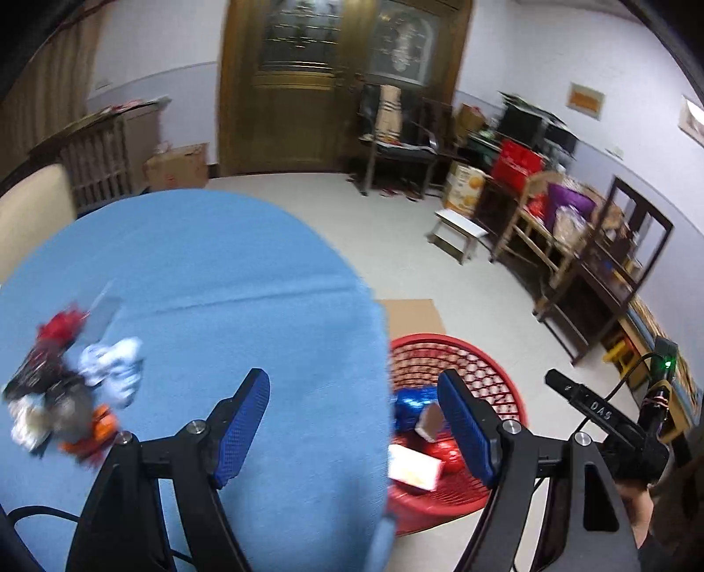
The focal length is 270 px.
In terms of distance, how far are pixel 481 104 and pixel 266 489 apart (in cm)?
343.9

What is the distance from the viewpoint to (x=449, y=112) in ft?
7.105

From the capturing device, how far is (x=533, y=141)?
1597 millimetres

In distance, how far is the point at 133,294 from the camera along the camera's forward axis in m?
0.283

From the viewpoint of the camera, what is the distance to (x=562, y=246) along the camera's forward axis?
1.147m

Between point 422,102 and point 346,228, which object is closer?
point 346,228

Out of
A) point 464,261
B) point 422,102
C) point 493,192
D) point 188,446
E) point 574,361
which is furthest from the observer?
point 422,102

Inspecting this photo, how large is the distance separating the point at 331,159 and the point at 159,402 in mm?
2713

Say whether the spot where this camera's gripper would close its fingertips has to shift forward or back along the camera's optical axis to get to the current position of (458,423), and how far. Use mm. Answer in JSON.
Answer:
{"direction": "back", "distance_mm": 43}

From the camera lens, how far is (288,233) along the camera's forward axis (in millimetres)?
424

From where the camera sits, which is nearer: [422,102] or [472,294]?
[472,294]

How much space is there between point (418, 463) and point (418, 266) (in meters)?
1.324

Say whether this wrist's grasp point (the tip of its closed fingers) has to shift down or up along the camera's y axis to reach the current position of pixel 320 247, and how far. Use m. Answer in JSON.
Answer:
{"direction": "up", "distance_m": 0.119}

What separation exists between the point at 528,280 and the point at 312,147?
2230 millimetres

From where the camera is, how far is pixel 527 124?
1614mm

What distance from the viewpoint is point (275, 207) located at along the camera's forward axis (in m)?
0.489

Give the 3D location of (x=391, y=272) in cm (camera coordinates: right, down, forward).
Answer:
(22.5, -16.0, 144.9)

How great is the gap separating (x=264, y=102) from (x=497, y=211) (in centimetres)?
220.9

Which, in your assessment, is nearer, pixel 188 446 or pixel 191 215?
pixel 188 446

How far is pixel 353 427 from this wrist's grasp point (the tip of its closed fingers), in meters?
0.111

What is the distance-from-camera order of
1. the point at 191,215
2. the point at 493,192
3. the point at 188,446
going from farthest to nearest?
the point at 493,192 → the point at 191,215 → the point at 188,446

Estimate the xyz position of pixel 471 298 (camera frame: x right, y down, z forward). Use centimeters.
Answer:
(66.8, -1.8, 138.9)

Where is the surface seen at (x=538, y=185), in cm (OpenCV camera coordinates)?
(123.9, -76.9, 134.2)

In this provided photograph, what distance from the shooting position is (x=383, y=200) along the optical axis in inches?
84.26

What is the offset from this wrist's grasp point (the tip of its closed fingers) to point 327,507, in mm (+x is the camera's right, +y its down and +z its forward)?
(-17, 118, 28)

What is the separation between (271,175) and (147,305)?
242.0 centimetres

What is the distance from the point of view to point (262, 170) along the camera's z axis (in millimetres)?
2320
